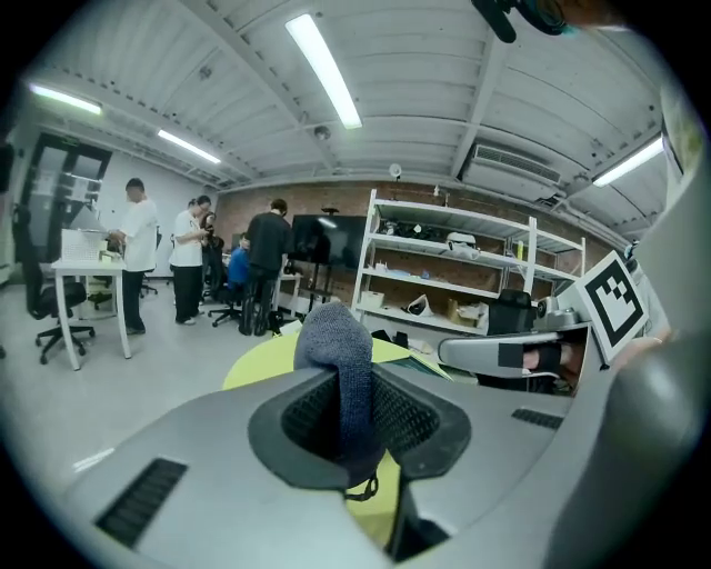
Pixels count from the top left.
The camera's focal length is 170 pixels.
Prompt: From this vantage point, how far off is the surface at column 463, row 140? Tell me briefly.
Response: The surface at column 463, row 140 sits 1.52m from the camera.

Prompt: What depth does the camera see the surface at column 334, row 161 at? Tell me briefly.
Response: From the lens, the surface at column 334, row 161 is about 2.81m away.

Prompt: the depth at the surface at column 236, row 147? Tell me briefly.
Response: From where the picture was taken, the surface at column 236, row 147 is about 2.28m away.

